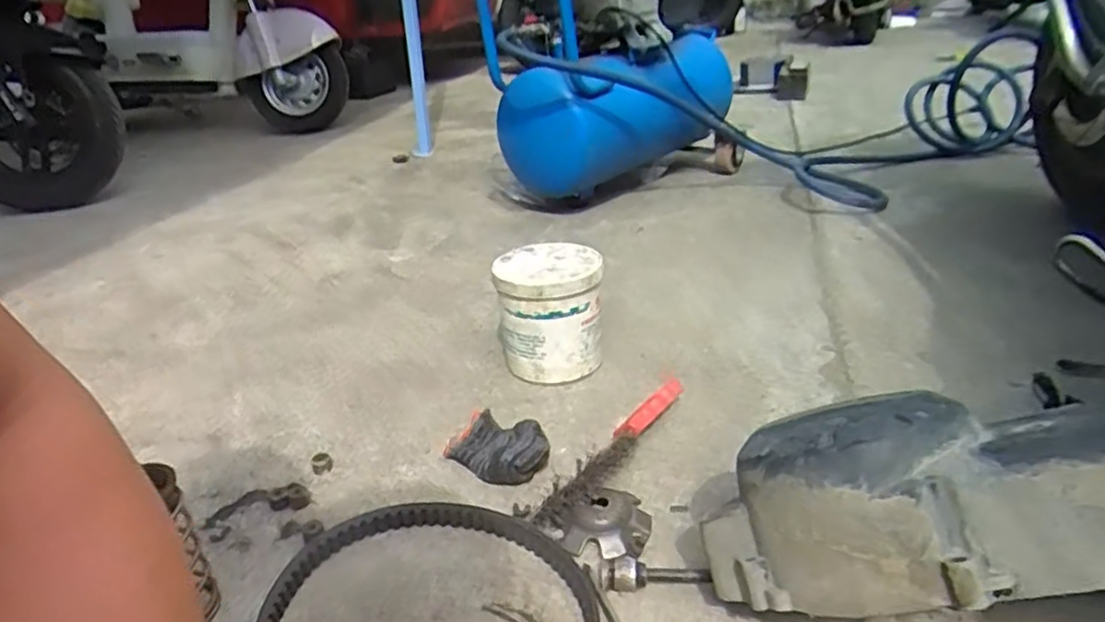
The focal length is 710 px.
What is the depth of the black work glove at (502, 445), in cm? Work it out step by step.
Edge pixels: (444, 449), (550, 448)
True size ≈ 10.1 cm
Size in the image = sqrt((550 - 444)^2 + (449 - 448)^2) = 106 px
Depth = focal length * true size / size in the image = 710 * 10.1 / 106 = 67.7 cm
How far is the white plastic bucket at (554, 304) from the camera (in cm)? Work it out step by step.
Edge pixels: (548, 241), (548, 385)
True size ≈ 16.6 cm
Size in the image = 385 - 241 = 144 px
Depth = focal length * true size / size in the image = 710 * 16.6 / 144 = 81.8 cm
